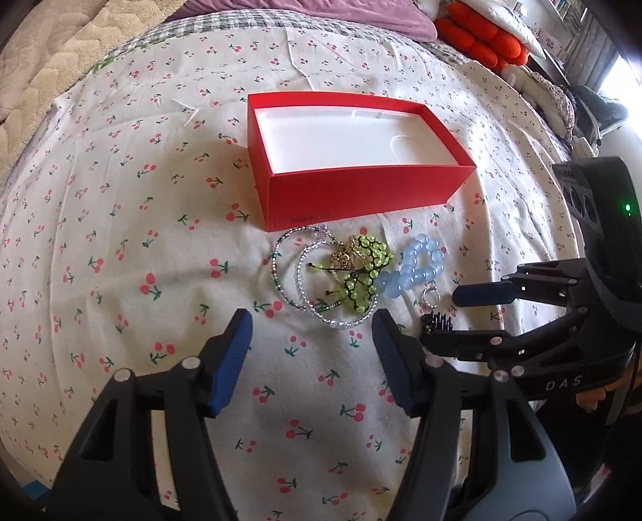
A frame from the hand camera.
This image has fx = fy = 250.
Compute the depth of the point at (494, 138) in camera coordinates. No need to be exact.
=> I'd say 332 mm.
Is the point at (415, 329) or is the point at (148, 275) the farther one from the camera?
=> The point at (415, 329) is the farther one.
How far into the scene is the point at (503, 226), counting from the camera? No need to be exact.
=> Around 224 mm.
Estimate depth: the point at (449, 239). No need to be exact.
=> The camera is 204 mm from the point at (449, 239).
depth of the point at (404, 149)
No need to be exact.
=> Looks like 193 mm.
